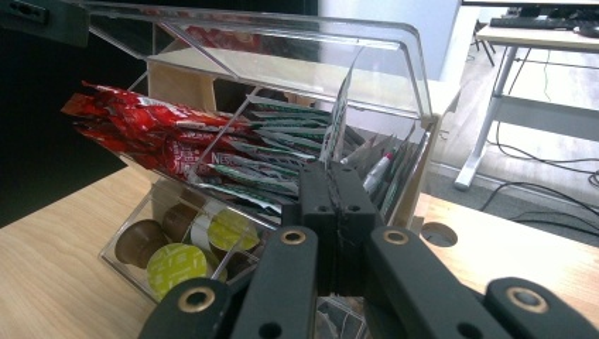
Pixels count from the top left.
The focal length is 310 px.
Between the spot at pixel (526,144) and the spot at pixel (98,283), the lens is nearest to the spot at pixel (98,283).
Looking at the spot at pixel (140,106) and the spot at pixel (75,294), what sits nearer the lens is the spot at pixel (140,106).
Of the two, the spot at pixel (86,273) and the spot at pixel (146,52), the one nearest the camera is the spot at pixel (146,52).
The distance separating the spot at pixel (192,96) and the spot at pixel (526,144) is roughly 2258mm.
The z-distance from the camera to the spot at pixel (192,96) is 346mm.
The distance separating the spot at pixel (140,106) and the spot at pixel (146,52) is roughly 96mm.
